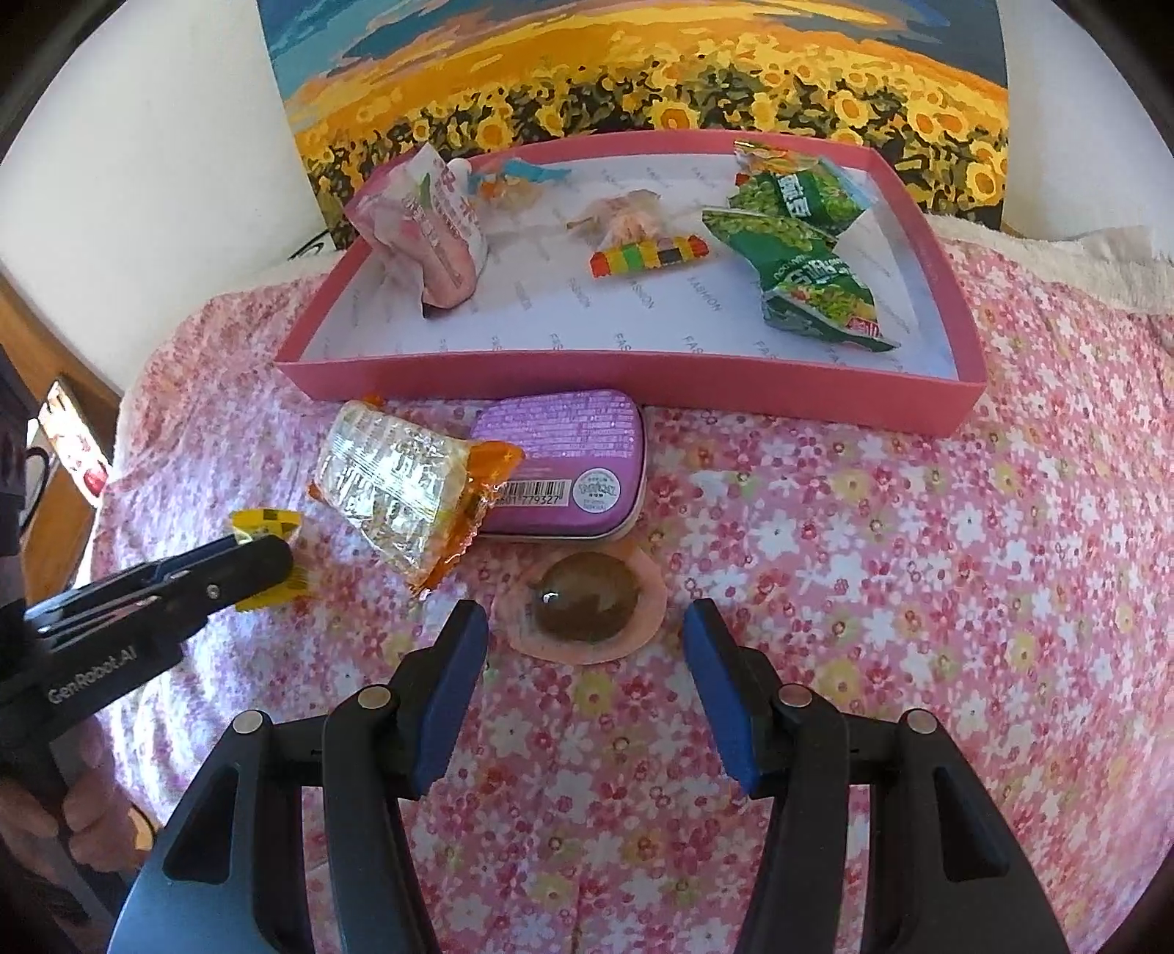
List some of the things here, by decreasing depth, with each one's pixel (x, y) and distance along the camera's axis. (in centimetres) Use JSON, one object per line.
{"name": "orange clear snack package", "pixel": [753, 158], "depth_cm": 17.2}
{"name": "colorful wrapped candy", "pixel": [648, 254], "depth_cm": 16.9}
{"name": "pink cardboard box lid", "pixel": [694, 335], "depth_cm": 15.6}
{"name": "pink snack packet", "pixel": [416, 208], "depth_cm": 14.5}
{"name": "green snack packet", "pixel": [822, 195], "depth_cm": 13.0}
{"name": "green snack packet", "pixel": [808, 290], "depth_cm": 12.3}
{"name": "purple tin box", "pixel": [581, 477], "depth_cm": 12.2}
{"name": "brown candy", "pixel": [589, 596], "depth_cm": 11.8}
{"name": "orange clear snack package", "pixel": [419, 495], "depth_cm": 11.8}

